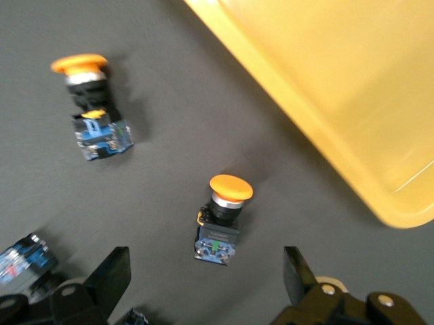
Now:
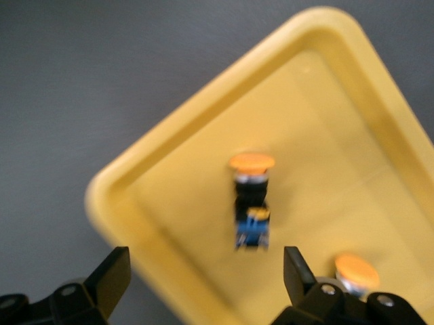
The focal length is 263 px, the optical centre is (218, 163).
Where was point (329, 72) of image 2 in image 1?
out of view
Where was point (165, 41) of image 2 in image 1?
out of view
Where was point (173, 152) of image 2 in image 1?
out of view
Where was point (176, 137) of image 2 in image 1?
out of view
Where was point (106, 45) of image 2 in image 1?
out of view
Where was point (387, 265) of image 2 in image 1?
out of view
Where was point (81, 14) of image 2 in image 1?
out of view
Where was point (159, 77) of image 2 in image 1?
out of view
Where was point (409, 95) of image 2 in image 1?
out of view
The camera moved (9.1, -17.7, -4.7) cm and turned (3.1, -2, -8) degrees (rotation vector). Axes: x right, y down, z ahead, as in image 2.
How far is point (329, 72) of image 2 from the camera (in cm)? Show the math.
Match in image 1: out of view, so can't triangulate
Estimated depth ≈ 22.2 cm
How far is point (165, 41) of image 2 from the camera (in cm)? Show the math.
Match in image 1: out of view, so can't triangulate
Estimated depth ≈ 22.4 cm
